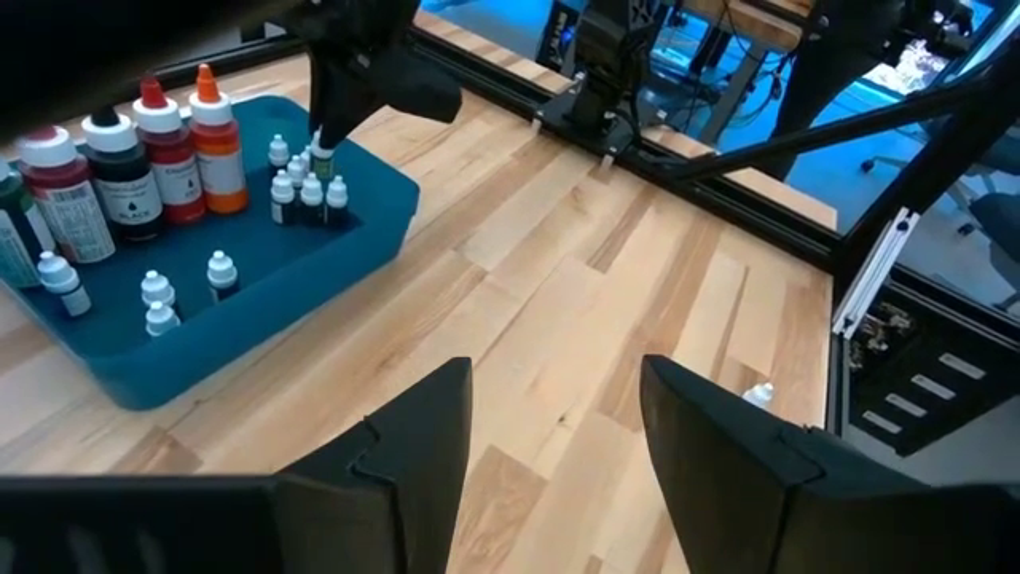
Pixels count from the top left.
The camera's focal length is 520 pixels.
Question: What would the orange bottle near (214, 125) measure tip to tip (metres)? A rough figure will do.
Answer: Probably 0.12 m.

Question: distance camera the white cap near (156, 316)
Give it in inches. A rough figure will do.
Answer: Around 12 in.

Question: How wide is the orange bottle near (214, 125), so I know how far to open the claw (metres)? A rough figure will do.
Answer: Probably around 0.03 m.

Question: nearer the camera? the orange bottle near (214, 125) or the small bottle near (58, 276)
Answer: The small bottle, by the look of it.

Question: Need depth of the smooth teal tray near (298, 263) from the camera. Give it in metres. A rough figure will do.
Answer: Maybe 0.34 m.

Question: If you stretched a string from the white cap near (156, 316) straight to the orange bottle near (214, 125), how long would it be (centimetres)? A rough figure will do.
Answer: Close to 16 cm.

